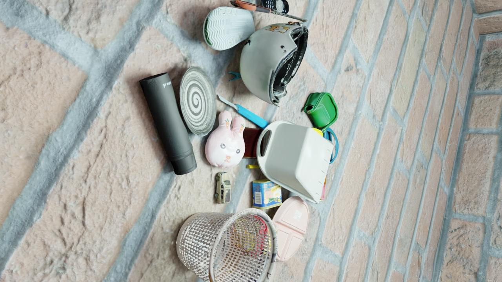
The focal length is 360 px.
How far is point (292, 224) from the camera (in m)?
1.20
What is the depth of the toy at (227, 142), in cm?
100.1
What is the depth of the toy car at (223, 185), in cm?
101.5
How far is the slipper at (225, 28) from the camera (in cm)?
98.0
